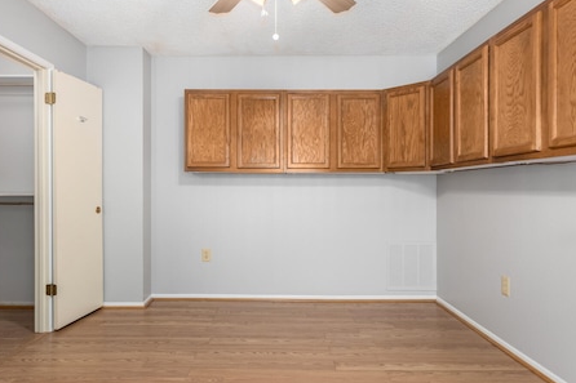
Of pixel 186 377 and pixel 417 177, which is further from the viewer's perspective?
pixel 417 177

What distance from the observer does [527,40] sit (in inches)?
77.2

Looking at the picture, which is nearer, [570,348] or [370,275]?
[570,348]

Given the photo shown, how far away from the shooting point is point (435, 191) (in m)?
3.84

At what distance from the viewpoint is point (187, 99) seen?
3.34 m

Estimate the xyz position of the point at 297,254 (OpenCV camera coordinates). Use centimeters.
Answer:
(9, 64, 377)

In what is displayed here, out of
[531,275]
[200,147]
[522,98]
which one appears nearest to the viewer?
[522,98]

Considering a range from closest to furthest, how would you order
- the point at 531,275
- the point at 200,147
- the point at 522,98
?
the point at 522,98 → the point at 531,275 → the point at 200,147

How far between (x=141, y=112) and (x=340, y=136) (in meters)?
1.90

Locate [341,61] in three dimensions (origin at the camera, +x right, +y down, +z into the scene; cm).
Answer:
(53, -133, 376)

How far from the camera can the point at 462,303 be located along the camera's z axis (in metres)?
3.31

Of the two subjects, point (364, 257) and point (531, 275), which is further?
point (364, 257)

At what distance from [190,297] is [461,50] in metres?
3.43

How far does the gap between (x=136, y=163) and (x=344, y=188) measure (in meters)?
2.05

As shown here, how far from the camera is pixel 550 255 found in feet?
7.59

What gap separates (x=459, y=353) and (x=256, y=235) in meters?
1.99

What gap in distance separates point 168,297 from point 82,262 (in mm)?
931

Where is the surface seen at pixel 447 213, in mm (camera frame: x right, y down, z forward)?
(1516, 207, 3623)

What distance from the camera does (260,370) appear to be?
235 centimetres

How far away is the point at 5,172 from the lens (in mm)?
3469

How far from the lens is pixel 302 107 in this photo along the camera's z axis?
3.40 metres

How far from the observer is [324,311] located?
11.5ft

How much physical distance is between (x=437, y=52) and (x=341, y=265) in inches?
92.3
